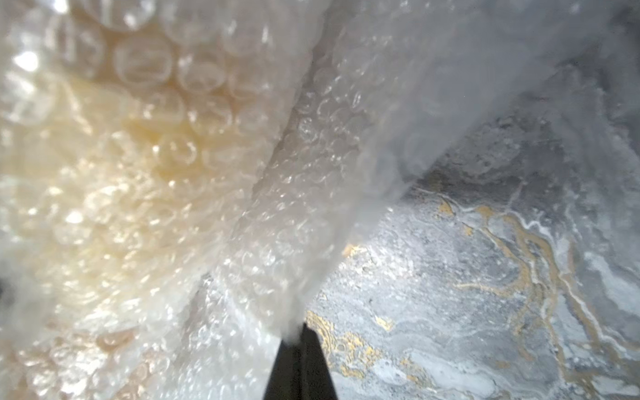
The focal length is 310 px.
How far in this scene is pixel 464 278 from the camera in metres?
0.143

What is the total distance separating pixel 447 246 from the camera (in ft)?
0.461

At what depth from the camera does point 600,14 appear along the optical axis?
4.16 inches

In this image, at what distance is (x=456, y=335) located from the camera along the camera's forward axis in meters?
0.152

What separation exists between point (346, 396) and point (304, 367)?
11.7 cm

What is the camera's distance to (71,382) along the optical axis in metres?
0.118

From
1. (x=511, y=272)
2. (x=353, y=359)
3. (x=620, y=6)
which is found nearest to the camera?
(x=620, y=6)

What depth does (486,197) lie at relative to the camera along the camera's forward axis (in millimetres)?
131

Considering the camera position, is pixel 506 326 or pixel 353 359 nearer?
pixel 506 326

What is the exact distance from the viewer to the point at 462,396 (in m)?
0.161

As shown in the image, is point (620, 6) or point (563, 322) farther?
point (563, 322)

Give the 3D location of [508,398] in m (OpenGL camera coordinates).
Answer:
(0.088, -0.086, -0.155)

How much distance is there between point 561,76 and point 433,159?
51 mm

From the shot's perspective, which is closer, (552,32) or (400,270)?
(552,32)

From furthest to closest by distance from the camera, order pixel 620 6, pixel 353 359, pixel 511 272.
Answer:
1. pixel 353 359
2. pixel 511 272
3. pixel 620 6

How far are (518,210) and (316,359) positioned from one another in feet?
0.330

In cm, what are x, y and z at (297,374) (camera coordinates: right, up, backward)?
(-0.6, -3.9, -7.8)

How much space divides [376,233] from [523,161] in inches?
2.54

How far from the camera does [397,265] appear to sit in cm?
14.8

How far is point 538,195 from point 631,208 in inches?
1.22

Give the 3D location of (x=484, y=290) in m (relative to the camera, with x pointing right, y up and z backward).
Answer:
(0.072, -0.037, -0.143)

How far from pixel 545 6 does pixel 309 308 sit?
15.5 cm

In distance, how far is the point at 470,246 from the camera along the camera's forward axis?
0.138 m
